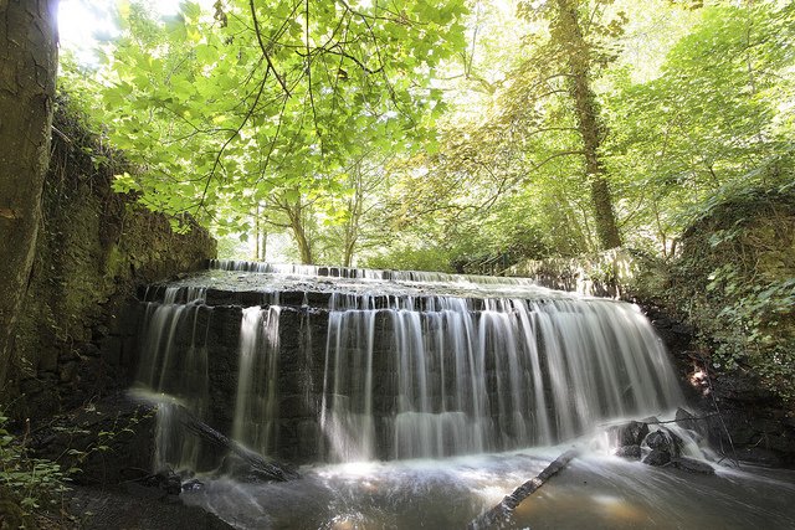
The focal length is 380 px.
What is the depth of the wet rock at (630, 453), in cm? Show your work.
Edges: (615, 453), (642, 453)
Actual size ≈ 37.6 cm
Apparent size = 642 - 615 = 27 px
Depth = focal length × actual size / apparent size = 380 × 37.6 / 27 = 529.2 cm
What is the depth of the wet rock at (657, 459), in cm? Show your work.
Edges: (644, 457), (671, 459)
Actual size ≈ 36.5 cm
Apparent size = √((671 - 644)² + (459 - 457)²) = 27 px
Depth = focal length × actual size / apparent size = 380 × 36.5 / 27 = 513.7 cm
